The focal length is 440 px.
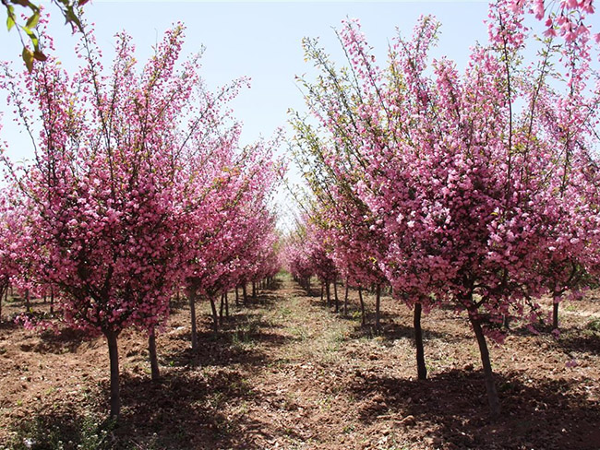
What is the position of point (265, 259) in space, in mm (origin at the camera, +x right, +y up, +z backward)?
(-2242, -2242, -28578)

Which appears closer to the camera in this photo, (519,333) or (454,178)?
(454,178)

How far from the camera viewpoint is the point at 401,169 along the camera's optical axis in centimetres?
718

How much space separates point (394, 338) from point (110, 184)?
9531mm

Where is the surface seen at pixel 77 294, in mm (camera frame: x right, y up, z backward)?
(-3576, -1118, -7078)

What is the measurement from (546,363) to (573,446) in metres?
4.06

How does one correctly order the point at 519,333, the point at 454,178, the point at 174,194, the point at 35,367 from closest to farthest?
the point at 454,178
the point at 174,194
the point at 35,367
the point at 519,333

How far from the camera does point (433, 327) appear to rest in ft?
48.4

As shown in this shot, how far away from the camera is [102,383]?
9344 mm

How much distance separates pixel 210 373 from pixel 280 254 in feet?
119

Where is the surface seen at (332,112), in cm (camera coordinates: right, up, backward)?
(66, 229, -895)

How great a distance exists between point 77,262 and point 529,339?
35.9ft

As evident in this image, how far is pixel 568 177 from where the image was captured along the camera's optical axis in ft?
24.2

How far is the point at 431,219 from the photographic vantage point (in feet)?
20.6

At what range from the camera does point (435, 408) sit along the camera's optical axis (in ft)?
24.9

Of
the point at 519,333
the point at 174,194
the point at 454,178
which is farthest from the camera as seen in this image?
the point at 519,333

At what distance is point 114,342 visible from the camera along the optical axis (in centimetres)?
754

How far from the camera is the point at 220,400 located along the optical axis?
8.62 metres

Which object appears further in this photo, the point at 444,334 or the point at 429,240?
the point at 444,334

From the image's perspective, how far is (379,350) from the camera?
12055 millimetres

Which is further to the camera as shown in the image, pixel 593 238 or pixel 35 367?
pixel 35 367

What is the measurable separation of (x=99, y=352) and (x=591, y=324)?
572 inches

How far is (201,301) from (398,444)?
2209 cm
